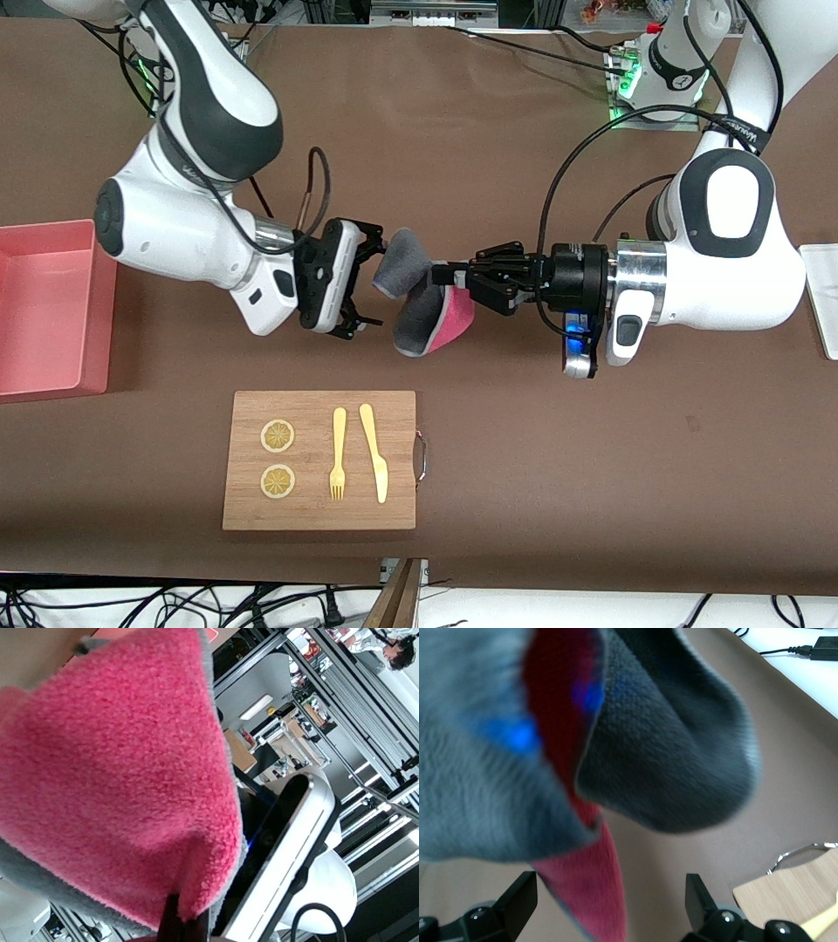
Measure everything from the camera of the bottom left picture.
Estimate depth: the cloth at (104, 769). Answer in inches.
It's 5.8 in away.

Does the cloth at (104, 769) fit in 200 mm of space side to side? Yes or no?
yes

